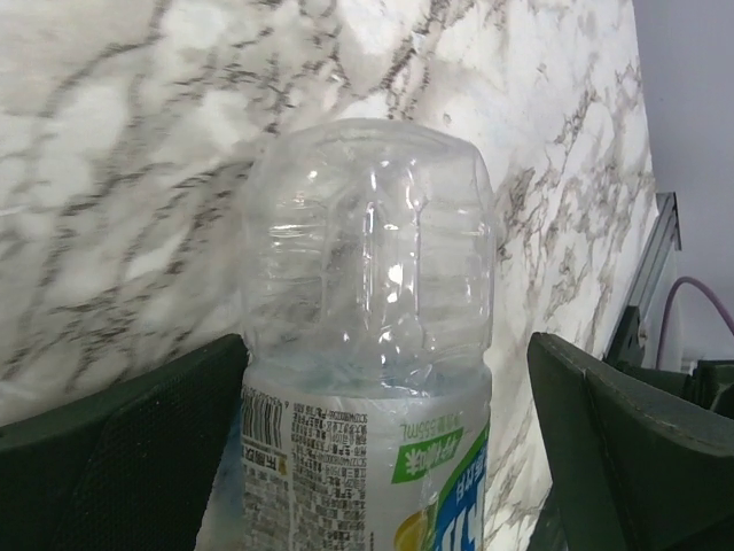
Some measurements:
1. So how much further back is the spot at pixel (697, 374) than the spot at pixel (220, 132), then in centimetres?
24.5 cm
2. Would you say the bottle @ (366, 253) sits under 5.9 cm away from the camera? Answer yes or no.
no
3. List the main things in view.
Plastic bottle, gripper fingers, marbled surface, purple cable
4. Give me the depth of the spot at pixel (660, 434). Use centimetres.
7.2 cm
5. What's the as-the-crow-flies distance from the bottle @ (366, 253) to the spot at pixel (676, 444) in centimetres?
9.5 cm
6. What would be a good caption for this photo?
A clear plastic bottle with a printed label lies between two dark gripper fingers on a marbled surface.
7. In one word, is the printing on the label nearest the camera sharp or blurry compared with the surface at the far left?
Sharper
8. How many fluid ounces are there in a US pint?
There are 16 US fluid ounces in a US pint.
